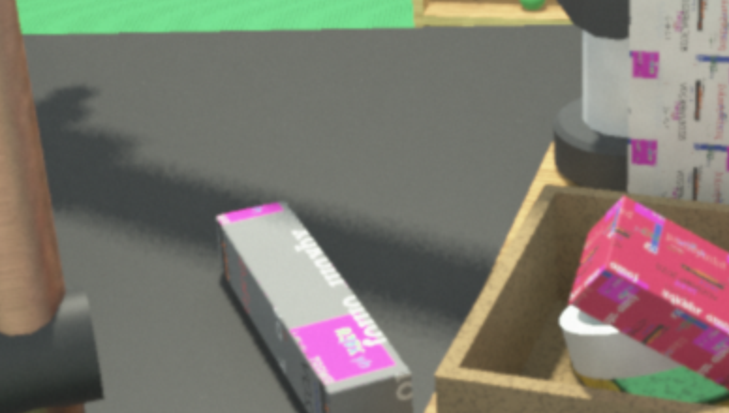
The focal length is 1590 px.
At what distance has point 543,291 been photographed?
90.5 centimetres

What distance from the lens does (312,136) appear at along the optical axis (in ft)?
3.829

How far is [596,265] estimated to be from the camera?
2.369ft

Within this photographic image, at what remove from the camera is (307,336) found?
2.818 ft

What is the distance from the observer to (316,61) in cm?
129.1

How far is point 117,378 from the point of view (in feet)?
2.975

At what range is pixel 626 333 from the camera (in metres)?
0.736
